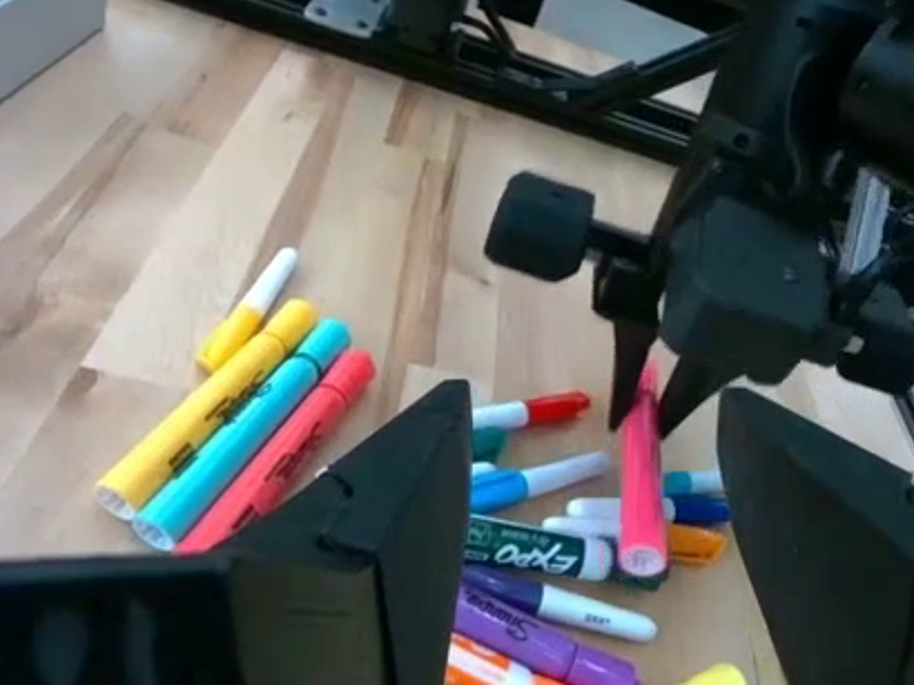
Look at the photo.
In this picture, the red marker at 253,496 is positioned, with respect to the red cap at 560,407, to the left.
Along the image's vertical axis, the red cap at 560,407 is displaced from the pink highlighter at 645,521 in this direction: up.
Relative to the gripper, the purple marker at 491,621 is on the left.
